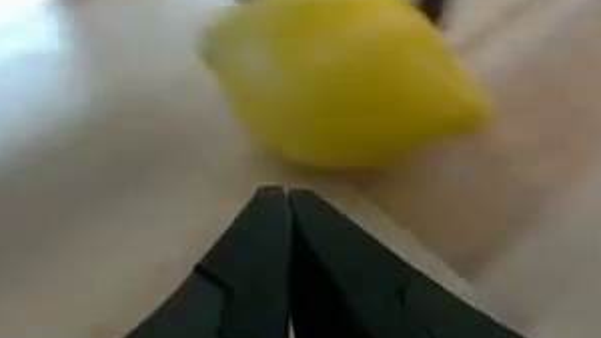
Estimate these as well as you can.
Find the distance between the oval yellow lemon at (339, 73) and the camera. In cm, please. 13.0
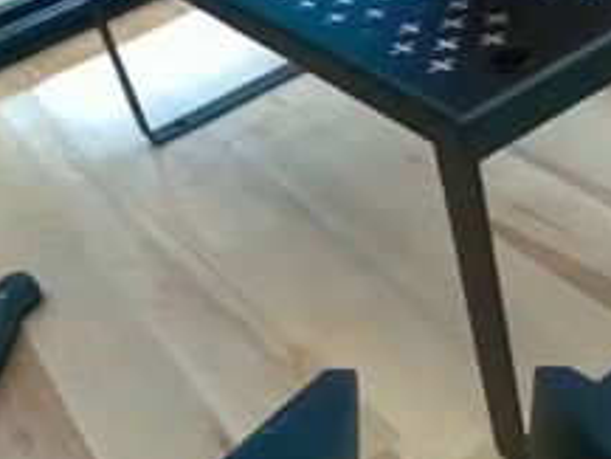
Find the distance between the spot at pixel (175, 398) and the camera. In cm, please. 35.1
